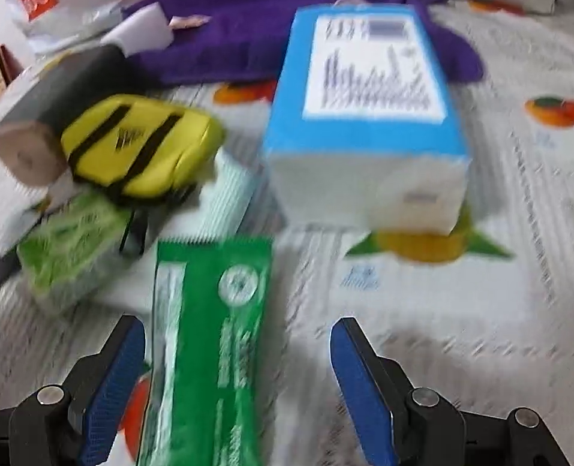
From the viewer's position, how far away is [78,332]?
174mm

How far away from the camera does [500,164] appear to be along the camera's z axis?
200 millimetres

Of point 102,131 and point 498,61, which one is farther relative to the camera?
point 498,61

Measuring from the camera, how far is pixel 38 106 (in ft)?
0.709

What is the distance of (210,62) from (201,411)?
0.843ft

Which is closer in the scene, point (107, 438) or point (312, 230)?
point (107, 438)

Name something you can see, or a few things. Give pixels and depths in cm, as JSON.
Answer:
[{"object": "green sachet", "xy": [210, 379], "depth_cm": 14.3}]

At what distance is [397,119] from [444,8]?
1.071 ft

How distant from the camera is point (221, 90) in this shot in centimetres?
28.7

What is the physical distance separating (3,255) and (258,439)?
0.225 m

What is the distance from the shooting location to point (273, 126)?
16.0 centimetres

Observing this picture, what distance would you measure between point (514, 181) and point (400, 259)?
0.095 meters

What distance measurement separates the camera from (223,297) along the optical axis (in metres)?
0.159

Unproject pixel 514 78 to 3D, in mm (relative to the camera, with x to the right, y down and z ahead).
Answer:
(199, -128, 252)

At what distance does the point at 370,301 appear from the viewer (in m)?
0.163

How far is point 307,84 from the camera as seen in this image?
173mm

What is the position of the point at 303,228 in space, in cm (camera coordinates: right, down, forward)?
(0.8, -0.2, 19.2)
